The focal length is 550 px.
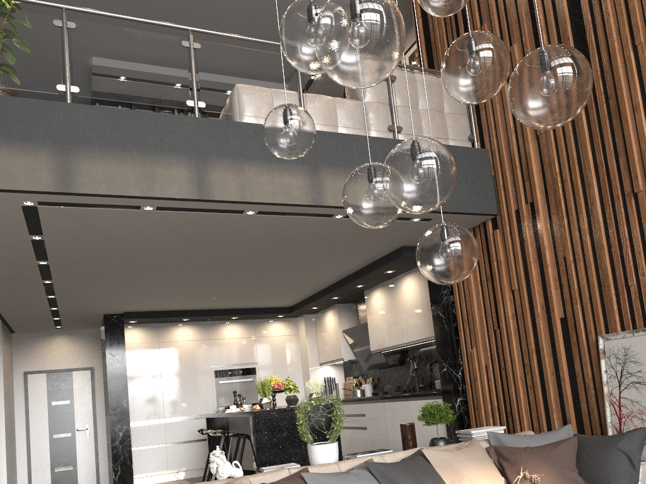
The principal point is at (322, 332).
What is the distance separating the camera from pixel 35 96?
8.02 metres

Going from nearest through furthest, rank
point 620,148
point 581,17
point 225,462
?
point 225,462 → point 620,148 → point 581,17

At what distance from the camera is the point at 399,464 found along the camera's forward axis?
3.31 metres

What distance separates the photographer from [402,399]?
623cm

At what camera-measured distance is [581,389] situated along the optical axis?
4125 millimetres

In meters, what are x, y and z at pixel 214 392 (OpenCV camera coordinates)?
(-1.64, 0.93, 8.35)

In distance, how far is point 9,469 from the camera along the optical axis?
7337mm

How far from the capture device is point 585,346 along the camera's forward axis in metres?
4.07

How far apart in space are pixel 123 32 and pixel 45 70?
2.01ft

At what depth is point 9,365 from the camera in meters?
7.92

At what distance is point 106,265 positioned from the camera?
204 inches

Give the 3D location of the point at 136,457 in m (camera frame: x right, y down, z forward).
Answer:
(-2.63, 1.77, 7.79)

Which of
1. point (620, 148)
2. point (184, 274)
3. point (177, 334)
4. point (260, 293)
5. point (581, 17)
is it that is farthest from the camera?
point (177, 334)

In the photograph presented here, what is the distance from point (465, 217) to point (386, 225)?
9.92 ft

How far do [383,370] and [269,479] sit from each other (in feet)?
15.4

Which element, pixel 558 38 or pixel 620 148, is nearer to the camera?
pixel 620 148

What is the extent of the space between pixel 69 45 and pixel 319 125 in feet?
15.1

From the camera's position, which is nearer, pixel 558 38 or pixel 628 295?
pixel 628 295

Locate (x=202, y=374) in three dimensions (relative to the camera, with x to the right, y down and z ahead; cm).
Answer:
(-181, 64, 833)

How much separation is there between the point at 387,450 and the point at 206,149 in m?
2.48

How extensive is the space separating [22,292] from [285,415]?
3.11 meters

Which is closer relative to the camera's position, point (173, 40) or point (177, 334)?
point (173, 40)

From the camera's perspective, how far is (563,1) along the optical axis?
13.4 ft
